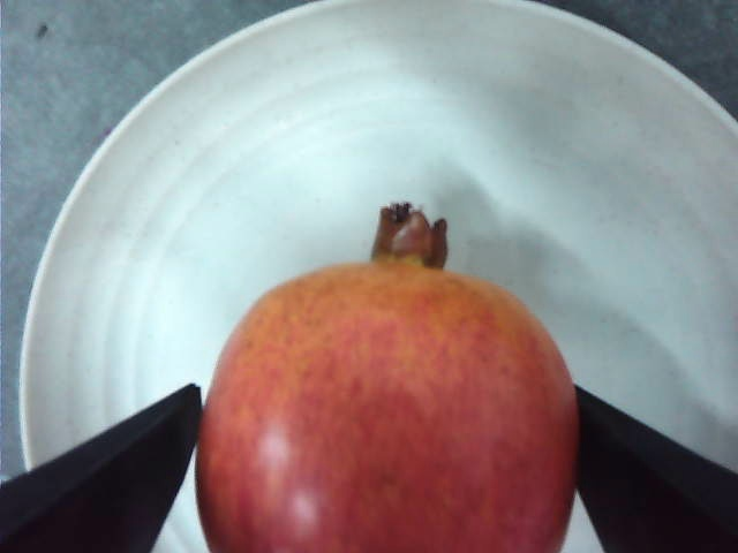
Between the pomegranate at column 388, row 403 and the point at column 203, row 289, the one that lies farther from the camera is the point at column 203, row 289.
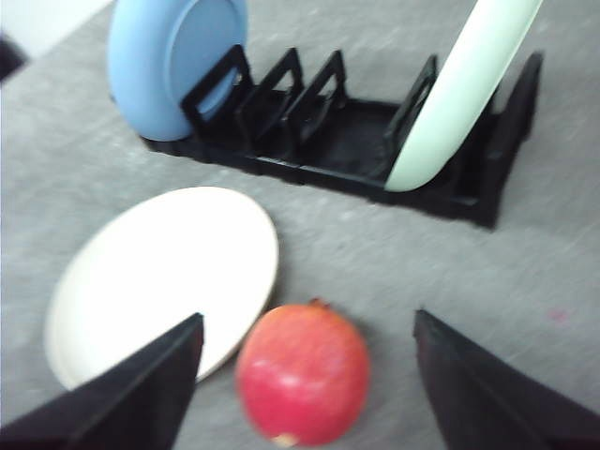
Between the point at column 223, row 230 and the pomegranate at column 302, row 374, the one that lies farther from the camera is the point at column 223, row 230.
